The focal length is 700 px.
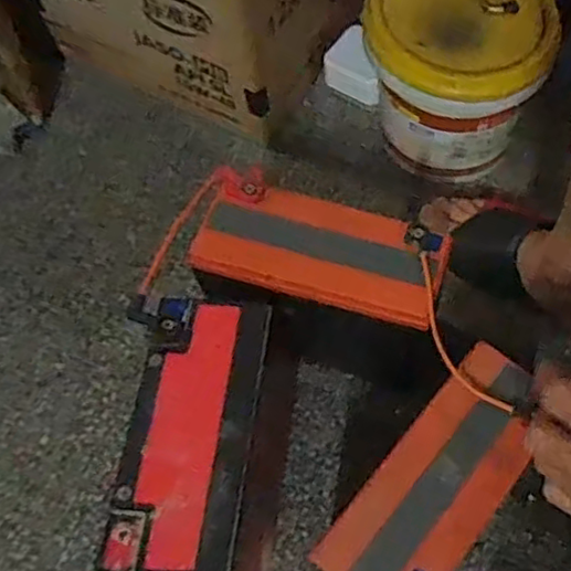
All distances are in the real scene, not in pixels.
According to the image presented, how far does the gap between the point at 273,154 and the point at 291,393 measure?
0.266 metres

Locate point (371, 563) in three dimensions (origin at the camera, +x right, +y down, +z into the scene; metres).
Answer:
(0.054, 0.168, 0.422)

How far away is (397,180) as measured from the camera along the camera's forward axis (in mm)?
728

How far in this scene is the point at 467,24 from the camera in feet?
1.981

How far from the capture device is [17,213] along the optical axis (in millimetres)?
772

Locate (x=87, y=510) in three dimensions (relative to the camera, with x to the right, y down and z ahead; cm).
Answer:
(-15.5, 18.6, 62.9)

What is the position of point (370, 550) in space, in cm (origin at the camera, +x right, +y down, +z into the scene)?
(5.4, 16.1, 42.6)

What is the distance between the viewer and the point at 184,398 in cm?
48.0

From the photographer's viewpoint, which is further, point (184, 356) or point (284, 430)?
point (284, 430)

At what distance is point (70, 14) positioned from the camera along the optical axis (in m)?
0.762

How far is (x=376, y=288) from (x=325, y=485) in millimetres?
205

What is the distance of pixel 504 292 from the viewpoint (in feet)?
2.130

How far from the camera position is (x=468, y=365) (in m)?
0.459

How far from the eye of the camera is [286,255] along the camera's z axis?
1.697 ft

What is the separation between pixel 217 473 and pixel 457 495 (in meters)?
0.151

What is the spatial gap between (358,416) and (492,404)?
0.682 ft

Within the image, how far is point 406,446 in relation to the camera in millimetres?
449

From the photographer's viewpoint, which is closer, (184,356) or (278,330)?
(184,356)

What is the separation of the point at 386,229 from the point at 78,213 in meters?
0.372

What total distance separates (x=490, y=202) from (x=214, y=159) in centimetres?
29.2
